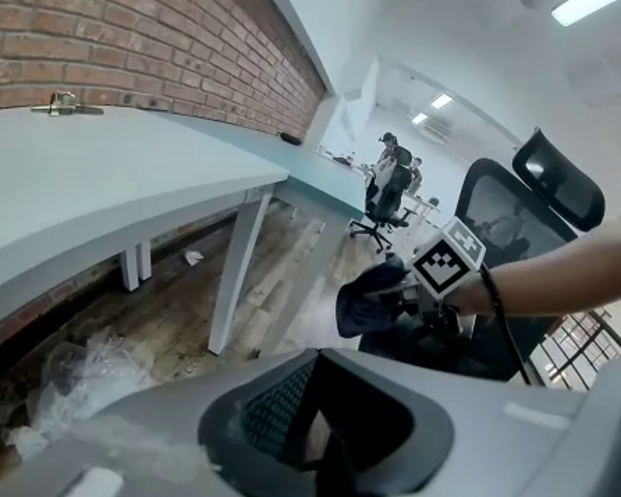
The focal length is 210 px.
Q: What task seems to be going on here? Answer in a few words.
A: Possibly handling a dark cloth at a chair
Q: please estimate depth for the wooden floor near (277, 283)
Give it in inches. Format: JSON
A: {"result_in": 52.1}
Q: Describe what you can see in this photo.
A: The view is tilted and shows an office-like room with long white tables along one wall and black mesh office chairs. A person's arm reaches in from the right, near a white cube with black square markers and some dark cloth. Farther back, a couple of people are near more desks, and clear plastic lies on the floor at the lower left.
Q: Where along the depth axis is pixel (417, 301), counting from the camera (inches)? Format: JSON
A: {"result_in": 11.2}
Q: Say how much deeper pixel (300, 245) sits than pixel (215, 320). Give it in inches. Format: JSON
A: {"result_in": 46.4}
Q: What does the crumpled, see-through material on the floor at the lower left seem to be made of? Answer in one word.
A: Plastic
